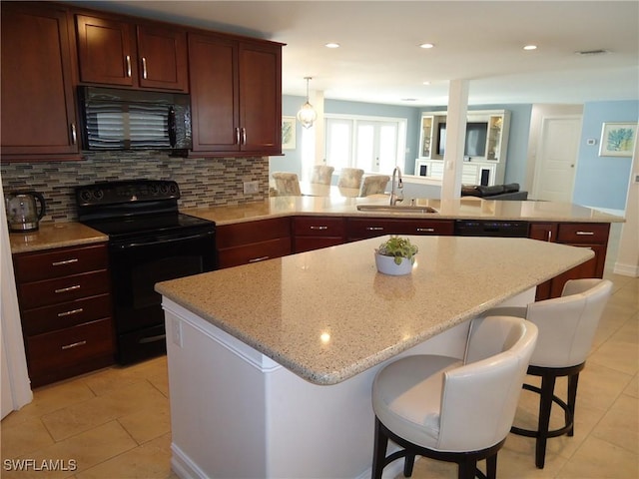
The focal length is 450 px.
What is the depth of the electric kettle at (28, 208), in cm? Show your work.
Edge pixels: (25, 189), (25, 232)
Physical span ≈ 25.2 cm
Apparent span = 232 − 189 = 43 px
Depth = focal length × physical span / apparent span = 450 × 25.2 / 43 = 263.7 cm
